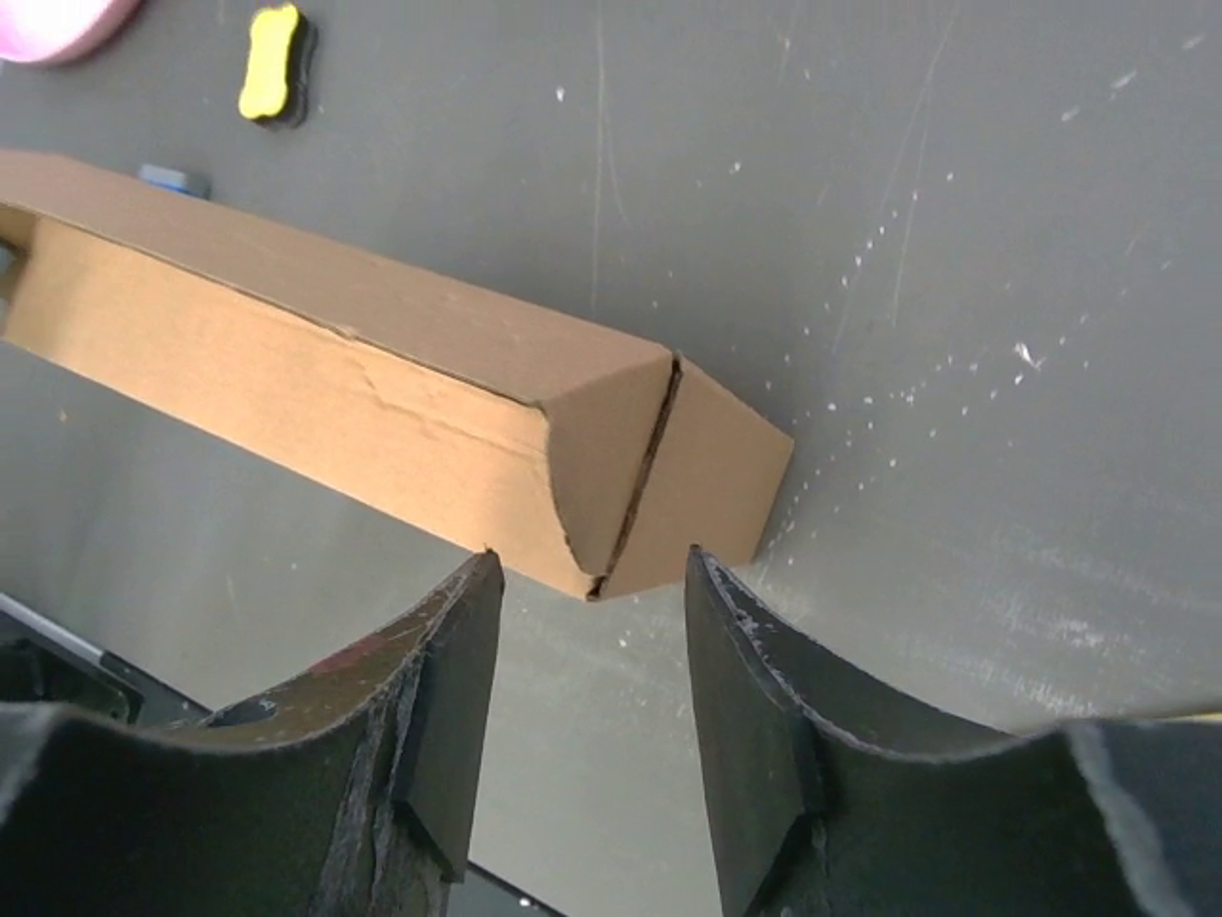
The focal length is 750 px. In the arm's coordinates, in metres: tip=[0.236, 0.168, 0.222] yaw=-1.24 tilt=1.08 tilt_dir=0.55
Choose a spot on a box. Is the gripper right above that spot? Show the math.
Box: at (537, 434)
Where the gripper would land: (763, 581)
Offset right in the image ≈ -0.017 m
Offset up in the image ≈ 0.029 m
Image right, in the arm's axes = (cos(yaw), sin(yaw)) = (cos(-1.24), sin(-1.24)) = (0.325, -0.946)
Image up, in the arm's axes = (-sin(yaw), cos(yaw)) = (0.946, 0.325)
Move = offset right * image right + offset up * image up = -0.017 * (0.325, -0.946) + 0.029 * (0.946, 0.325) = (0.022, 0.026) m
Target = tip + move = (0.236, 0.168) + (0.022, 0.026) = (0.258, 0.194) m
Distance to move = sqrt(0.022^2 + 0.026^2) = 0.034 m
Lined up (within 0.02 m)? 0.034 >= 0.02, so no
